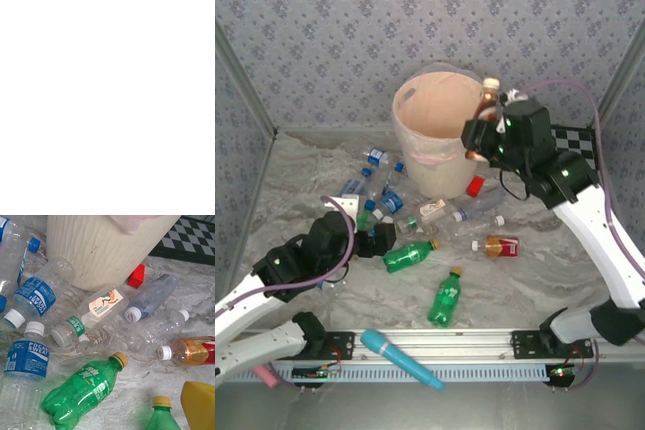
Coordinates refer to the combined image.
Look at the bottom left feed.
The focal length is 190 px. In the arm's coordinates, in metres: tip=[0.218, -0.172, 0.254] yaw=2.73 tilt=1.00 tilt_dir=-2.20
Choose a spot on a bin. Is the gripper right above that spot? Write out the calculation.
Bin: at (96, 251)
Where the gripper would land: (40, 417)
Error right in the image ≈ 0.054 m
Error up in the image ≈ 0.251 m
Image right, in the arm's axes = (cos(yaw), sin(yaw)) = (cos(2.73), sin(2.73)) = (-0.916, 0.400)
Image up, in the arm's axes = (-sin(yaw), cos(yaw)) = (-0.400, -0.916)
Move = error right × image right + error up × image up = 0.054 × (-0.916, 0.400) + 0.251 × (-0.400, -0.916) = (-0.150, -0.208) m
New position = tip + move = (0.218, -0.172) + (-0.150, -0.208) = (0.068, -0.380) m
Length of the move = √((-0.150)² + (-0.208)²) = 0.256 m
Lined up (within 0.02 m)? 0.256 ≥ 0.02, so no
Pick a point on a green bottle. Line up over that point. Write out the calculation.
Green bottle: at (82, 396)
Where the gripper would land: (40, 417)
Error right in the image ≈ 0.051 m
Error up in the image ≈ 0.025 m
Image right, in the arm's axes = (cos(yaw), sin(yaw)) = (cos(2.73), sin(2.73)) = (-0.916, 0.400)
Image up, in the arm's axes = (-sin(yaw), cos(yaw)) = (-0.400, -0.916)
Move = error right × image right + error up × image up = 0.051 × (-0.916, 0.400) + 0.025 × (-0.400, -0.916) = (-0.057, -0.003) m
New position = tip + move = (0.218, -0.172) + (-0.057, -0.003) = (0.161, -0.175) m
Length of the move = √((-0.057)² + (-0.003)²) = 0.057 m
Lined up before the move (within 0.02 m)? 0.057 ≥ 0.02, so no
